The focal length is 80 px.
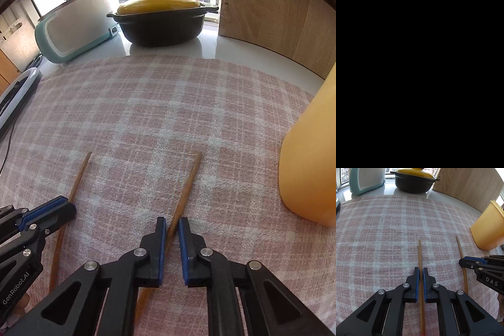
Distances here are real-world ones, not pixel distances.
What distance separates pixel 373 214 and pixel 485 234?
0.991ft

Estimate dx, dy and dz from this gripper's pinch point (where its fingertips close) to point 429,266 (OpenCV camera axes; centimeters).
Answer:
(1.7, -0.4, 0.6)

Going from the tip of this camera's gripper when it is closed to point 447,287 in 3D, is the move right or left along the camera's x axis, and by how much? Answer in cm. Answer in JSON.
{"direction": "right", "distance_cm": 5.0}

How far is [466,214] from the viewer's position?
0.284m

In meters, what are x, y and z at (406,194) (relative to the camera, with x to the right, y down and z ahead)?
(-0.047, -0.199, 0.223)

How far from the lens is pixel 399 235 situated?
14.7 centimetres

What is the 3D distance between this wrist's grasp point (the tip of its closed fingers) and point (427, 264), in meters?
0.017

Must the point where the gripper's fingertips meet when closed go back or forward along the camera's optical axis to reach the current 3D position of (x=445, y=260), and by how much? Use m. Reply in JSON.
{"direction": "forward", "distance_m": 0.021}

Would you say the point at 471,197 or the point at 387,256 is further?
the point at 471,197

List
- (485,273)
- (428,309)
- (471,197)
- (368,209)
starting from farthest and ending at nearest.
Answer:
(471,197) → (368,209) → (428,309) → (485,273)

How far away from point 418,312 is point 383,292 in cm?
7.5

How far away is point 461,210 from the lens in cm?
28.1

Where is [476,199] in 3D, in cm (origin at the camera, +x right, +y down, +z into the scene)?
(38.3, -35.0, 34.6)

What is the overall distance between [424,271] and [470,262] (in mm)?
94

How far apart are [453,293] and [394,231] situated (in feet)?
0.467

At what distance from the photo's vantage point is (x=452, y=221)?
8.52 inches

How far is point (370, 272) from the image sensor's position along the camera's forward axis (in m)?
0.106

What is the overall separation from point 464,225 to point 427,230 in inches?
6.07

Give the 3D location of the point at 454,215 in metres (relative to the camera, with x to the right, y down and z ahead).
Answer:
(0.119, -0.127, 0.238)

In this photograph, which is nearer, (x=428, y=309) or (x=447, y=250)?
(x=428, y=309)

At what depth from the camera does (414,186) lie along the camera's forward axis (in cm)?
20.6

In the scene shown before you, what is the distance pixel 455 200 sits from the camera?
336 millimetres

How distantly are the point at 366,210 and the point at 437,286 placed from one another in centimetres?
22.3

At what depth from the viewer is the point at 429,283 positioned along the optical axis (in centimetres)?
8.5

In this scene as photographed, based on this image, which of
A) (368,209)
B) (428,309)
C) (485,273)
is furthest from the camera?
(368,209)

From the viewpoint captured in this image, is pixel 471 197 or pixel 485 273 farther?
pixel 471 197

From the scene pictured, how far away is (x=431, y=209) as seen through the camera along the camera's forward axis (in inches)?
8.34
